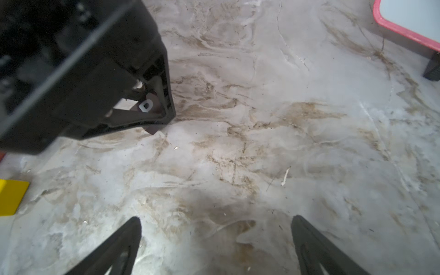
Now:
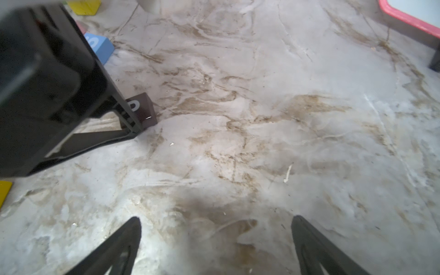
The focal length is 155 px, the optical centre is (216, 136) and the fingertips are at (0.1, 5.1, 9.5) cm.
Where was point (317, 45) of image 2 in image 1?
[314, 54]
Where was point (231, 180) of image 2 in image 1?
[231, 182]
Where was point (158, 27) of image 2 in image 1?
[164, 39]
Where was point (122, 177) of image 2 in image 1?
[129, 178]
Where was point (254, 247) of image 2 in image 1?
[252, 246]
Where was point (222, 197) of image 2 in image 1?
[222, 198]
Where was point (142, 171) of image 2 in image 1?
[148, 173]
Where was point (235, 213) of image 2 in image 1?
[234, 214]
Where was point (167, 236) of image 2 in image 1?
[170, 234]
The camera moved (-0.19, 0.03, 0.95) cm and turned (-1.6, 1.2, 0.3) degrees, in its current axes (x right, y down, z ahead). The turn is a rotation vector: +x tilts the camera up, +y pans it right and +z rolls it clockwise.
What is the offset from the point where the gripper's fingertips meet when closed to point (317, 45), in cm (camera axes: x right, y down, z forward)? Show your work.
Match in image 1: (314, 54)
Lens distortion: small
Without the rotation = (314, 54) rotated by (1.6, -1.2, -0.3) degrees = (311, 49)
Disparity in x = 311 − 317 = -6 px, too small to triangulate
Estimated depth ≈ 18.8 cm
Right of the camera ≈ 12.3 cm
Down from the camera ≈ -10.4 cm
From the fingertips = (right, down, depth) − fingertips = (12.3, -10.4, 18.8) − (0.1, 5.1, 9.5) = (12.2, -15.5, 9.3) cm
Between the fingers? no
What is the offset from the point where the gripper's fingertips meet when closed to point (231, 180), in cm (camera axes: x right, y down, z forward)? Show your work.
Match in image 1: (231, 182)
Lens distortion: small
Without the rotation = (231, 182) rotated by (1.6, -1.2, -0.3) degrees = (228, 177)
Disparity in x = 228 − 231 = -3 px, too small to triangulate
Estimated depth ≈ 13.7 cm
Right of the camera ≈ 1.3 cm
Down from the camera ≈ 3.6 cm
From the fingertips = (right, down, depth) − fingertips = (1.3, 3.6, 13.7) − (0.1, 5.1, 9.5) = (1.2, -1.5, 4.2) cm
Between the fingers? no
